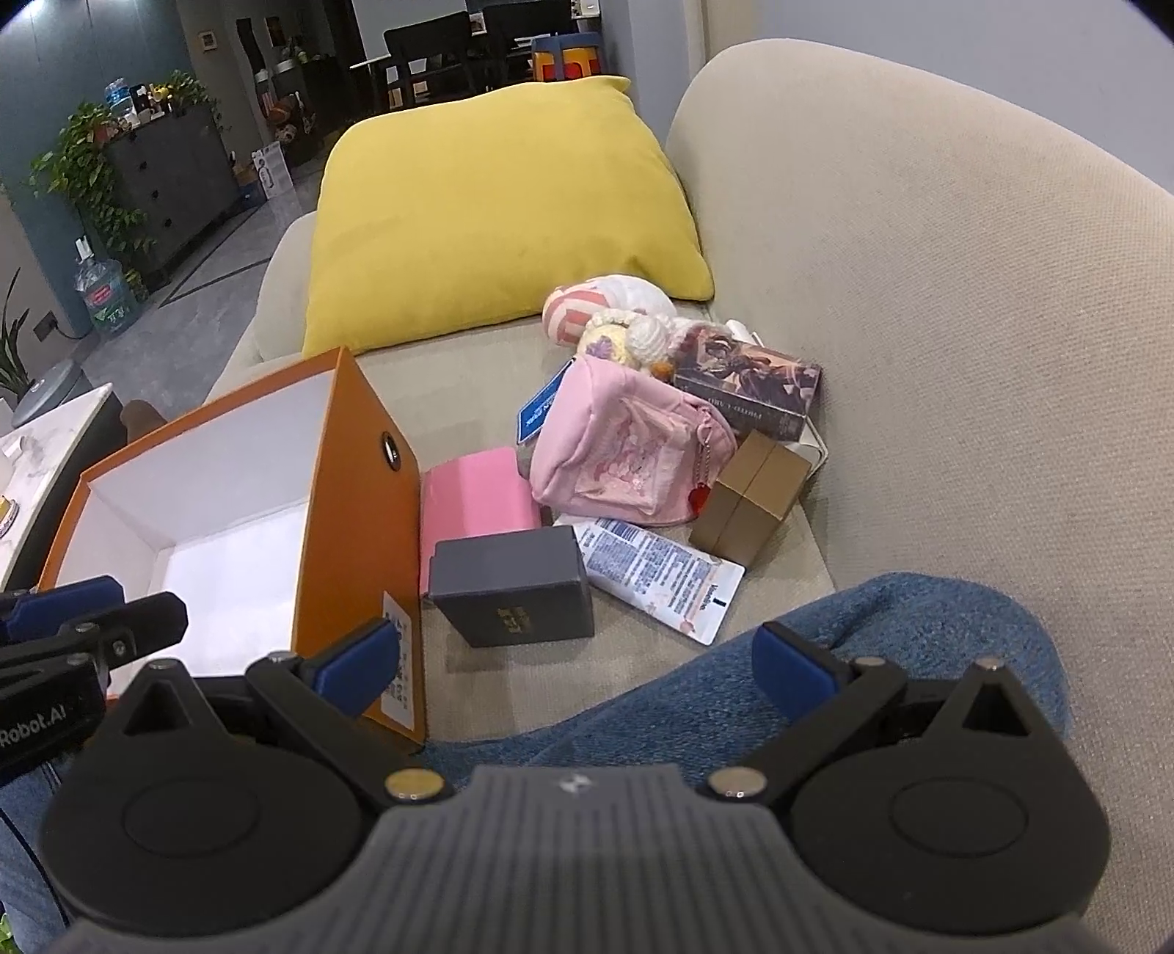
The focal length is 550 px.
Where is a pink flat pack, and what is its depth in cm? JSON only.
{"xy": [478, 492], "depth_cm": 37.2}
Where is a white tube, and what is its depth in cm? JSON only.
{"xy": [660, 579], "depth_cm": 32.0}
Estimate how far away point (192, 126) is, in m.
2.268
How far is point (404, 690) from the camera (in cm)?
29.8
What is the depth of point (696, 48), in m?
1.343
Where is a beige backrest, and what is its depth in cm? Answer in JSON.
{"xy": [954, 293], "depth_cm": 21.9}
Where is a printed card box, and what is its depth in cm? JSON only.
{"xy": [748, 382], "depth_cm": 33.4}
